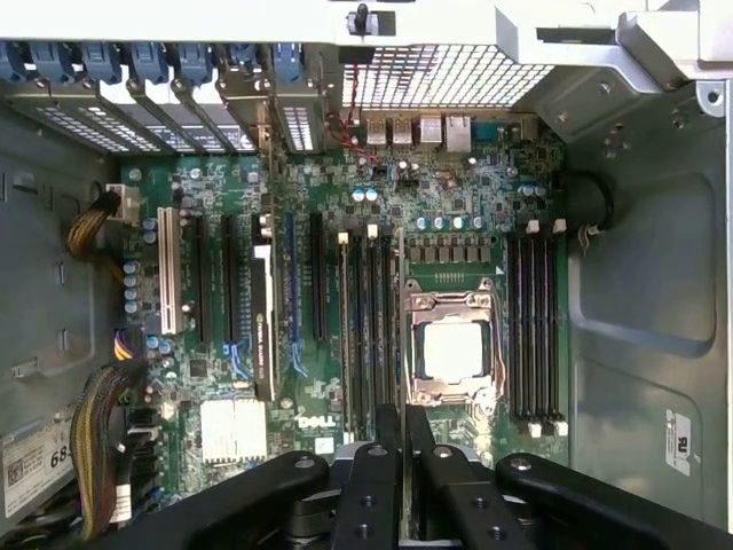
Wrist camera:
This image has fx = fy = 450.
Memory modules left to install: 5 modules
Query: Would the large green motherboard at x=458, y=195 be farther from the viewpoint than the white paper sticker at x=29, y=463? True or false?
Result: True
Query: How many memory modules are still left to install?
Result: 5 modules
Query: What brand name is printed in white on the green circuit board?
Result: DELL
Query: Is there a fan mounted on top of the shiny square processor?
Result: No, the top of the processor is bare.
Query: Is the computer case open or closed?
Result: The computer case is open, with its insides showing.
